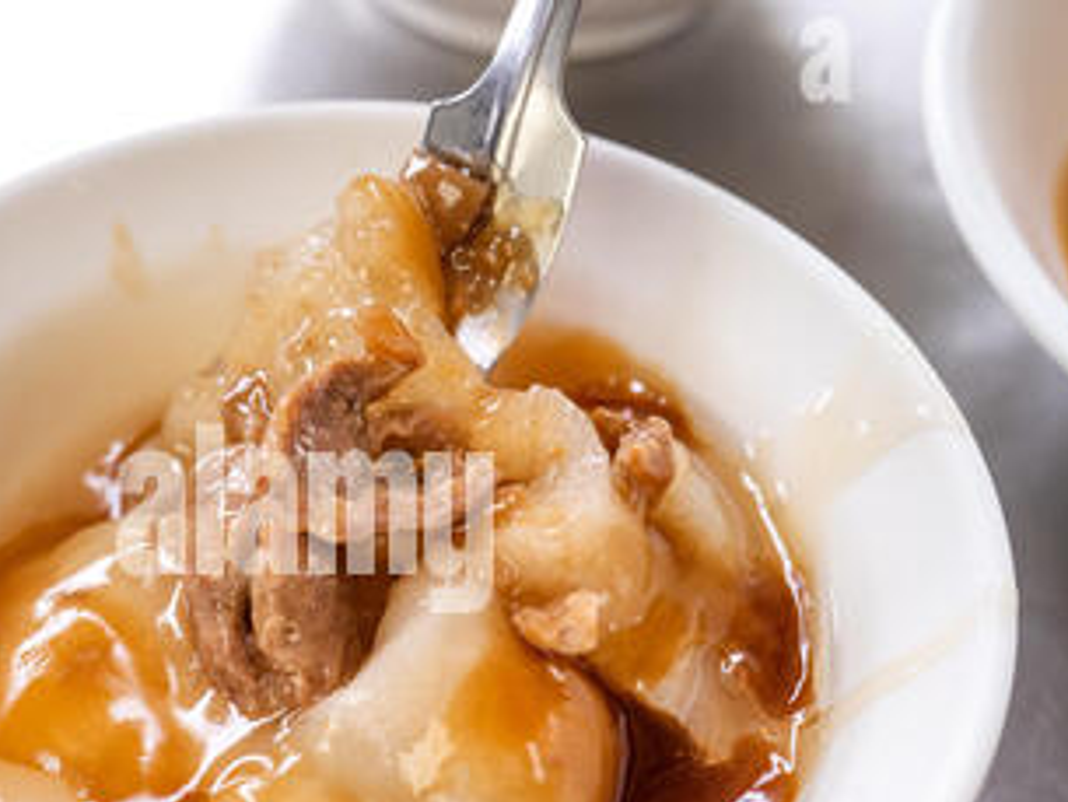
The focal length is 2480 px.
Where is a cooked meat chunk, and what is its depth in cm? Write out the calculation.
Pixel: (281, 635)
Edges: (194, 639), (372, 632)
Apparent size = √((372 - 194)² + (639 - 632)²) = 178 px
Actual size ≈ 1.8 cm
Distance = focal length · actual size / apparent size = 2480 · 1.8 / 178 = 25.1 cm
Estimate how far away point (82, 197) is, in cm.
27.8
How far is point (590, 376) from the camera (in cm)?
28.4
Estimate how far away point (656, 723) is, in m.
0.25
